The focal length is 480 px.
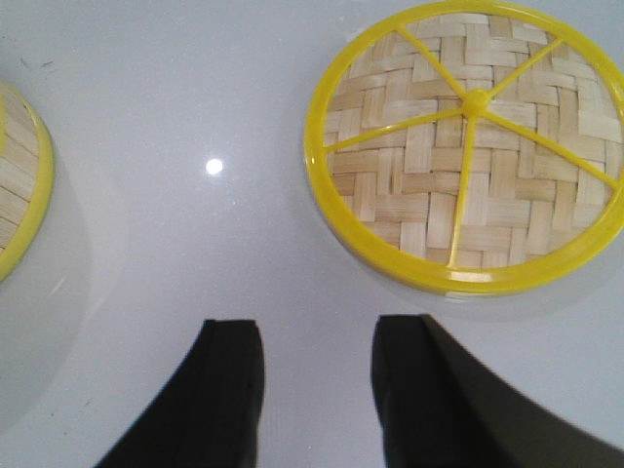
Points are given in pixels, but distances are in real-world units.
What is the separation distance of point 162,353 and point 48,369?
0.08 m

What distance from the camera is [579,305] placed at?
296 millimetres

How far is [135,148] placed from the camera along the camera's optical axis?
37.1 cm

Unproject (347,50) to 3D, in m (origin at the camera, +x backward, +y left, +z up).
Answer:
(-0.361, -0.029, 0.129)

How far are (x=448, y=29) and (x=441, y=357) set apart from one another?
31.1 cm

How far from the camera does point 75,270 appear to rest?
0.34 m

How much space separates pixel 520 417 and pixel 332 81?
1.007 ft

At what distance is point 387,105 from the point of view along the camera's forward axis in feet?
1.06

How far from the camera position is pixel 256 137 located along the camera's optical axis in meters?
0.36

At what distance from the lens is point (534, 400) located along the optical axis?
28.0cm

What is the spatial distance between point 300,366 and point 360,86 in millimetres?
194

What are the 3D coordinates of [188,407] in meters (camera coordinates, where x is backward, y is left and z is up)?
(-0.080, 0.020, -0.031)

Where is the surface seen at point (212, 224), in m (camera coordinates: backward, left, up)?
(-0.341, 0.069, -0.001)

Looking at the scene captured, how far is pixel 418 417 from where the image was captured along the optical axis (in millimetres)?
80

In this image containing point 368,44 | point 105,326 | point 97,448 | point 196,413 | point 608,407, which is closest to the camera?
point 196,413

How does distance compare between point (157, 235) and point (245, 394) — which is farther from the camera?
point (157, 235)

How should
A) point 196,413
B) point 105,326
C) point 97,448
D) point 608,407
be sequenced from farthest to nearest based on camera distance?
point 105,326 > point 97,448 > point 608,407 > point 196,413

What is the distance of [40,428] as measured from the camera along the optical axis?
0.995 ft

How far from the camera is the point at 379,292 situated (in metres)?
0.31

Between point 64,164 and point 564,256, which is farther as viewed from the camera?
point 64,164

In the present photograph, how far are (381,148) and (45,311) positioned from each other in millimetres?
253

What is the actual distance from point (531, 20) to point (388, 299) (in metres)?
0.23

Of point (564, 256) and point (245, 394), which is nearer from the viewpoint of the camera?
point (245, 394)
